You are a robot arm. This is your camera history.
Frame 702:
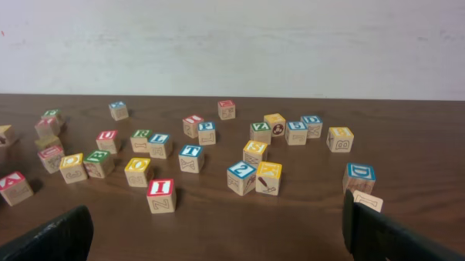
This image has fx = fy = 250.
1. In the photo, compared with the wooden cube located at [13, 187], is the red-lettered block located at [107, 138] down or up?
up
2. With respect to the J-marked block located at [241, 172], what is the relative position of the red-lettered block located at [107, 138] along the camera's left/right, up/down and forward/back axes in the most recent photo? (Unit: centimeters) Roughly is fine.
left: 21, up: 4, forward: 9
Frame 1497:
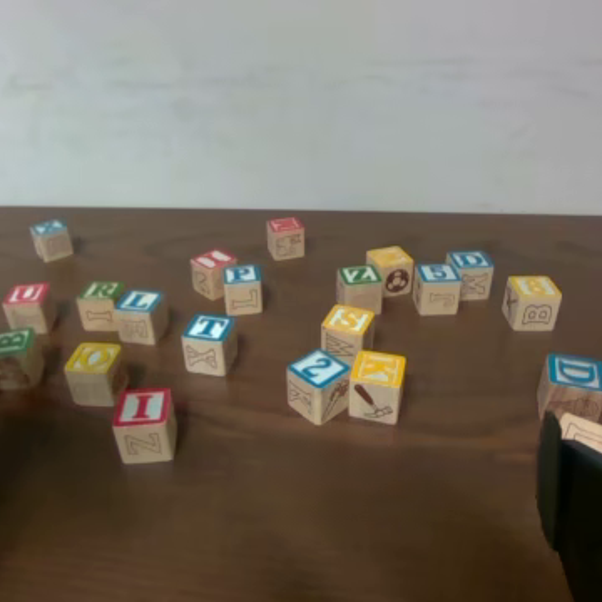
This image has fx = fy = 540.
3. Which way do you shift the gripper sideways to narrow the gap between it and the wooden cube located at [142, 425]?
left
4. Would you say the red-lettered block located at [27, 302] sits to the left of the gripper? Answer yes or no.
yes
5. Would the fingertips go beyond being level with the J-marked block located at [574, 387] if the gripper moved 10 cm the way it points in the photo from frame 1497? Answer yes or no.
no
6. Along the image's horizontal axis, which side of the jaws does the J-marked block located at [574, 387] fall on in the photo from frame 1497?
right
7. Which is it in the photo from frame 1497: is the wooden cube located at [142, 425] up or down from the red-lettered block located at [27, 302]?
down
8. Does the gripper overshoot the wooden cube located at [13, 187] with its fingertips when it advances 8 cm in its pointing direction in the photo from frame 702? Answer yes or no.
no
